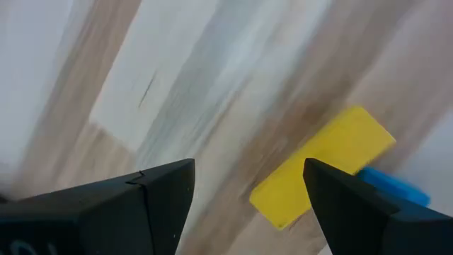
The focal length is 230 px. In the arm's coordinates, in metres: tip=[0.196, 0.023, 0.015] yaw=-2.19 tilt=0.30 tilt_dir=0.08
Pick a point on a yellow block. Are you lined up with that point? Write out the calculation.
Yellow block: pixel (352, 139)
Where the gripper would land: (256, 154)
Offset right in the picture ≈ 0.050 m
Offset up in the picture ≈ 0.013 m
Picture right, in the arm's axes = (cos(yaw), sin(yaw)) = (cos(-2.19), sin(-2.19)) = (-0.580, -0.814)
Picture up, in the arm's axes = (-sin(yaw), cos(yaw)) = (0.814, -0.580)
Move = offset right × picture right + offset up × picture up = 0.050 × (-0.580, -0.814) + 0.013 × (0.814, -0.580) = (-0.018, -0.048) m
Goal = tip + move = (0.196, 0.023) + (-0.018, -0.048) = (0.178, -0.025) m
Distance to move = √((-0.018)² + (-0.048)²) = 0.051 m
Lined up (within 0.02 m)? 0.051 ≥ 0.02, so no
